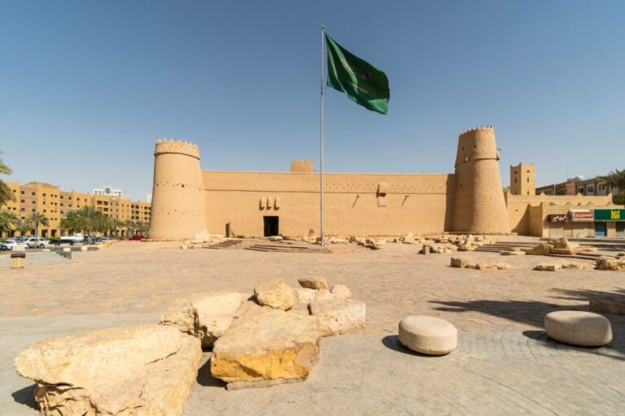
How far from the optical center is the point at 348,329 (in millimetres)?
4199

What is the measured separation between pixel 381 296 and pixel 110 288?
705 centimetres

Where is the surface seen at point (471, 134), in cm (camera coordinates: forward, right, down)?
(3023, 1750, -810)

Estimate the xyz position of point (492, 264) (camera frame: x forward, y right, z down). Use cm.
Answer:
(1088, 714, 224)

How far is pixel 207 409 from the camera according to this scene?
7.79 feet

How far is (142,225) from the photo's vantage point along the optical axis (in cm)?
7638

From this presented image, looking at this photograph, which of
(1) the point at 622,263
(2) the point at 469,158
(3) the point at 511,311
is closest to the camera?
(3) the point at 511,311

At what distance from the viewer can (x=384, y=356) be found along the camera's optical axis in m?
3.36

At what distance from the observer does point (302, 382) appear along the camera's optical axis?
2.77 metres

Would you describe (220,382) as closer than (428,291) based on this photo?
Yes

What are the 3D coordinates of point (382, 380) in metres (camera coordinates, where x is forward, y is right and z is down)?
(2.80, 0.71, 1.76)

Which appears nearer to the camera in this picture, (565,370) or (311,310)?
(565,370)

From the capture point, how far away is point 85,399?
2.08 m

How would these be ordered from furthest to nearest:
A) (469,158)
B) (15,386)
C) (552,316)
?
(469,158)
(552,316)
(15,386)

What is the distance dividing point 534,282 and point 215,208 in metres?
28.2

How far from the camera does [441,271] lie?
32.6ft

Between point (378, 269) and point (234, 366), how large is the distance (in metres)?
8.68

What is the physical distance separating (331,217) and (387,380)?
1131 inches

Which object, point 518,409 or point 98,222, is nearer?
point 518,409

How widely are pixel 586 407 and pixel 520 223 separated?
36572mm

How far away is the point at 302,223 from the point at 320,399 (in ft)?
93.6

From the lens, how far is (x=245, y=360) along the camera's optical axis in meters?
2.64

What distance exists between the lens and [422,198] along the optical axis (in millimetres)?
32219
